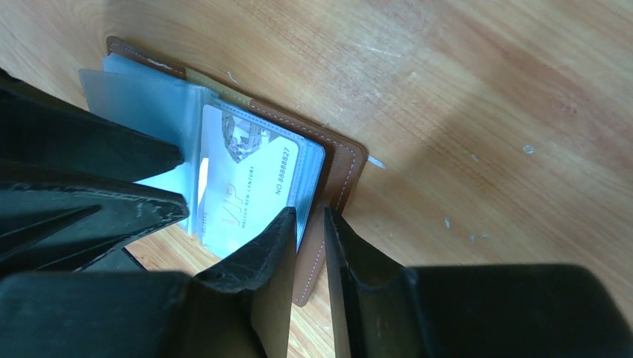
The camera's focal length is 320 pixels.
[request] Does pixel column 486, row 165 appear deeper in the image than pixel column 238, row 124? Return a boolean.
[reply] False
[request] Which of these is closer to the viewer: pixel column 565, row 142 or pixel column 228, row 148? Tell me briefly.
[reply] That would be pixel column 565, row 142.
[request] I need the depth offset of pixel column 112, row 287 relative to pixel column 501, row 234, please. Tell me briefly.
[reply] Around -3 inches, I think.
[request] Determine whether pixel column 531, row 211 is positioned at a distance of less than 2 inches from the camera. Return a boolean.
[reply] False
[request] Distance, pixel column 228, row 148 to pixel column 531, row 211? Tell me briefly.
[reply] About 5 inches apart.
